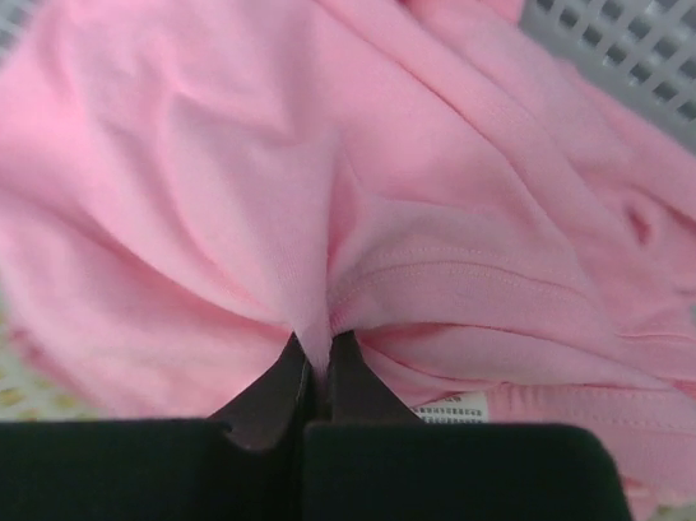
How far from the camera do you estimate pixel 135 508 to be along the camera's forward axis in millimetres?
30

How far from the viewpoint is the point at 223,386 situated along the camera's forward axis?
15.2 cm

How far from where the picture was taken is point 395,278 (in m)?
0.140

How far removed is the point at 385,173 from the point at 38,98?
124 mm

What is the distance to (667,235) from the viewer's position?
0.159 metres

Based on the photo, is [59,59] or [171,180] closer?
[171,180]

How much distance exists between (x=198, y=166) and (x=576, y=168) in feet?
0.375

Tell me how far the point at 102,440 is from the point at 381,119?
0.135 m

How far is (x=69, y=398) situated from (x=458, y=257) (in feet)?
0.457

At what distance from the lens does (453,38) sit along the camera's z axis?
6.30 inches

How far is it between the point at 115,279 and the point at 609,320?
0.497ft

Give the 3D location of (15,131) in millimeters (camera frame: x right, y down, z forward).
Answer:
(-117, -45, 175)

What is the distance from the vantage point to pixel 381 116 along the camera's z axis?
15.4 centimetres

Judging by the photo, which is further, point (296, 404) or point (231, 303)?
point (231, 303)

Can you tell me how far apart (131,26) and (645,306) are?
0.185m

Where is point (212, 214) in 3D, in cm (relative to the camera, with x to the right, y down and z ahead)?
(-3.8, -1.3, 13.9)

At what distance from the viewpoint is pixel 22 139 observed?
17.3cm

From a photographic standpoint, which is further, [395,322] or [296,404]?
[395,322]

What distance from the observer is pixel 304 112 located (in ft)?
0.496

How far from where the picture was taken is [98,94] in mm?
157

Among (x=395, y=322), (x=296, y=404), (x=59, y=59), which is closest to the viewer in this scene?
(x=296, y=404)

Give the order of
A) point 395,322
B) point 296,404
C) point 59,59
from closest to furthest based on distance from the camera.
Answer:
point 296,404
point 395,322
point 59,59

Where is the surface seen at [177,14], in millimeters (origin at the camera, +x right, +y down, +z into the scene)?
(-53, -77, 157)
